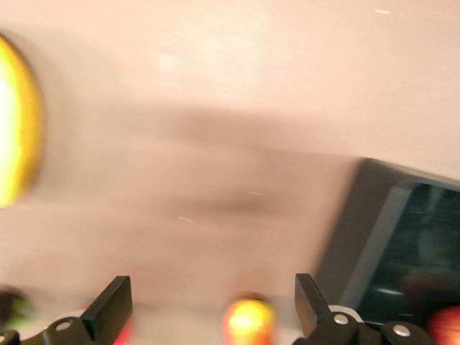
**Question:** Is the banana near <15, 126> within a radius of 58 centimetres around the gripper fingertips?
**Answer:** Yes

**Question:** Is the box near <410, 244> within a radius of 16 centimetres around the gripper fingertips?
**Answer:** No

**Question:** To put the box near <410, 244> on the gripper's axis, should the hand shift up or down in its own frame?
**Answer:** Down

